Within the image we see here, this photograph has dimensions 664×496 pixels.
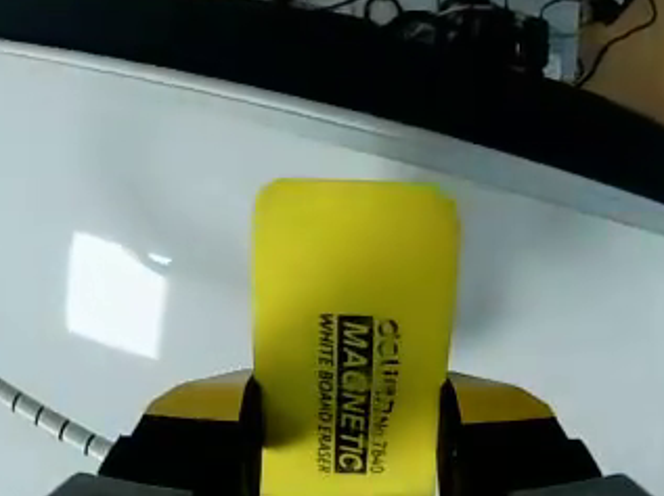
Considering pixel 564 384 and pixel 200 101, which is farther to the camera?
pixel 564 384

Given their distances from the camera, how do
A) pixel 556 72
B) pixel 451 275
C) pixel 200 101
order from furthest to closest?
pixel 556 72 → pixel 200 101 → pixel 451 275

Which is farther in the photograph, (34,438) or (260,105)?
(34,438)

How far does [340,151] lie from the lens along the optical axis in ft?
0.666

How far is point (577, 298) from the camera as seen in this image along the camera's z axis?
21.5 centimetres

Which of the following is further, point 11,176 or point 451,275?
point 11,176

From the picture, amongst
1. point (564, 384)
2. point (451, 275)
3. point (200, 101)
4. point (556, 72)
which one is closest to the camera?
point (451, 275)

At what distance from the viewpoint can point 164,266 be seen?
0.689 feet

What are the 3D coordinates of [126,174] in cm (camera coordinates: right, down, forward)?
(-10.4, -3.4, 20.3)

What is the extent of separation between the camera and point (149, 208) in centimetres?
20.6

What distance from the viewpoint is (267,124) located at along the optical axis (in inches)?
7.90

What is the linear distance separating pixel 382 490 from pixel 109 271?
17.5 centimetres

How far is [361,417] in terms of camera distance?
3.82 inches

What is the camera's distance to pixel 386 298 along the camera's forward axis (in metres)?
0.094

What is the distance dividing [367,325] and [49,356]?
0.717 ft

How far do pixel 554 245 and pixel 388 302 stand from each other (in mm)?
157

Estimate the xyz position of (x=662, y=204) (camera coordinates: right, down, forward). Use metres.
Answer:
(0.198, -0.019, 0.210)

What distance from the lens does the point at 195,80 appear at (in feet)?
0.647

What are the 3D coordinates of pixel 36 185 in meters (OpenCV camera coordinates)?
(-0.164, -0.029, 0.203)

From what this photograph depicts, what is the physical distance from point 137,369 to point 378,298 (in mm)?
178

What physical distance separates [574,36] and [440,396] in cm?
103.6

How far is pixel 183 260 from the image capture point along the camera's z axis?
21.0 centimetres

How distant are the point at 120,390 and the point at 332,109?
19.0cm
